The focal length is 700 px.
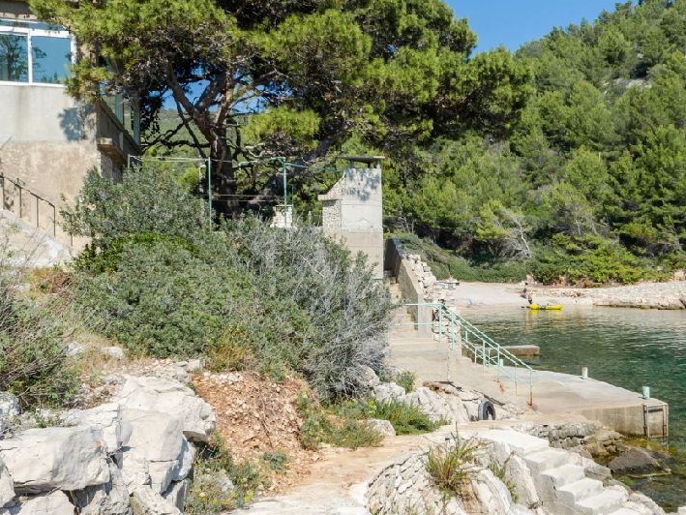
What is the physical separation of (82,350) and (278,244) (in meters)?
4.85

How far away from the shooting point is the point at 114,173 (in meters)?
19.2

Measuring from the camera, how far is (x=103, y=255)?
11.4m

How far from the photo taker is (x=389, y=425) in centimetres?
973

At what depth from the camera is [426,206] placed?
2160 inches

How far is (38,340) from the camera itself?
643 centimetres

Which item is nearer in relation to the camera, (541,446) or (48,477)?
(48,477)

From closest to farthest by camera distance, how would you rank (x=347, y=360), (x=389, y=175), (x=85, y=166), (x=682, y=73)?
(x=347, y=360) < (x=85, y=166) < (x=389, y=175) < (x=682, y=73)

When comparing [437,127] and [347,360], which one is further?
[437,127]

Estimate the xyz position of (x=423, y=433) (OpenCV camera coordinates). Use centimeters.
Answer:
(117, 254, 1005)

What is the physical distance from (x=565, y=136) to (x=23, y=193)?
54.3 m

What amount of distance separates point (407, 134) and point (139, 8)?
7087mm

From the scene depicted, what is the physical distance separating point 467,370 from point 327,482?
9429mm

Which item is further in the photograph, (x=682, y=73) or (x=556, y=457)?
(x=682, y=73)

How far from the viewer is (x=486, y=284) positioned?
53.4m

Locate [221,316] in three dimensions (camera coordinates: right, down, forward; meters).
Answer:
(-1.52, 0.76, 9.40)

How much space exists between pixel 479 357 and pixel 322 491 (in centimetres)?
1277

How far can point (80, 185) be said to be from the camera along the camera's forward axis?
17336mm

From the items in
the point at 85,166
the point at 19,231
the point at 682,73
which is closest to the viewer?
the point at 19,231

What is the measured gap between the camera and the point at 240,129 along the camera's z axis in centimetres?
1762

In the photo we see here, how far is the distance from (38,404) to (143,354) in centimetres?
244

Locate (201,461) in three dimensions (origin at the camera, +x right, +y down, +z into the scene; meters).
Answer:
(-1.32, 1.96, 7.01)

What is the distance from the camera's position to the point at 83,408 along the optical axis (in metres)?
6.38
